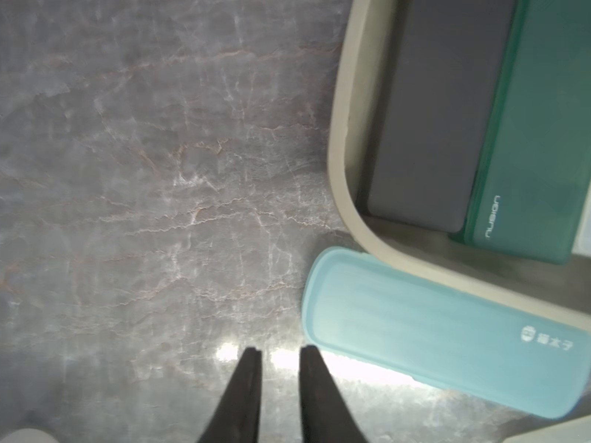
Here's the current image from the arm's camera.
Prompt: How far away does the point at x=25, y=216 sit from the point where this was shot?
A. 7.5 inches
B. 4.5 inches
Response: A.

Prompt: Straight-line distance, the point at x=511, y=251 to the point at x=461, y=33?
A. 11.4 inches
B. 5.4 inches
C. 24.1 inches
Response: B.

Prompt: If I'm looking through this camera, how far away is the point at x=183, y=243?
A. 40.0 inches
B. 13.5 inches
C. 23.2 inches
D. 7.8 inches
Response: D.

Prompt: Estimate the camera's range to the point at x=90, y=194.
A. 11.6 inches
B. 7.6 inches
C. 27.0 inches
D. 17.7 inches
Response: B.

